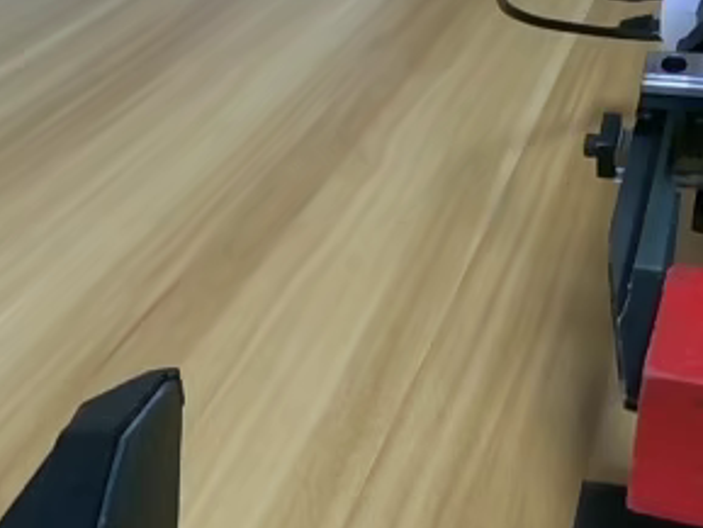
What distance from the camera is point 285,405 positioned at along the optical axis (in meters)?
0.292

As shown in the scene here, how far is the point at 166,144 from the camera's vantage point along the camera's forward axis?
0.478 metres

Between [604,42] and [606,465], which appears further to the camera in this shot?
[604,42]

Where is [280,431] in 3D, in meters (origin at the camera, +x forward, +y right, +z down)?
(0.282, -0.021, 0.050)

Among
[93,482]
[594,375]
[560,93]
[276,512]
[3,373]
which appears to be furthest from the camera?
[560,93]

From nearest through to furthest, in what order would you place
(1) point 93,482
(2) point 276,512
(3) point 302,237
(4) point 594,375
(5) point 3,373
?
(1) point 93,482
(2) point 276,512
(4) point 594,375
(5) point 3,373
(3) point 302,237

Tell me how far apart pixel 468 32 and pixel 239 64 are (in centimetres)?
13.2

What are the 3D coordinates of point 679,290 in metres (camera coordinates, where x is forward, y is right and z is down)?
(0.209, 0.071, 0.006)

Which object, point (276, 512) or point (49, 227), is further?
point (49, 227)

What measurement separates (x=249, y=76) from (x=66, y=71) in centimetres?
12.8

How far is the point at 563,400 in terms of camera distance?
0.279m

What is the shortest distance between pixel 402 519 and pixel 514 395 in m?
0.058

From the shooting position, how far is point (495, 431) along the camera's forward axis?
0.271 meters

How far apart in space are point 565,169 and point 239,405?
18.3 cm

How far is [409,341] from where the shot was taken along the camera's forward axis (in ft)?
1.027

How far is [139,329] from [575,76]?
26.2 cm

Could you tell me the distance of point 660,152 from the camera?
0.239m

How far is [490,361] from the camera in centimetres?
29.9

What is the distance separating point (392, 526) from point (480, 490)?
0.026 m

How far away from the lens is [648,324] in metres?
0.216

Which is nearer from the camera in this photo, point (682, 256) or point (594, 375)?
point (594, 375)

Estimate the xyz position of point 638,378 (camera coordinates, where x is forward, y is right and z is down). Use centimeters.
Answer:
(21.8, 6.5, 2.6)

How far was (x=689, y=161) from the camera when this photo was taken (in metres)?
0.252
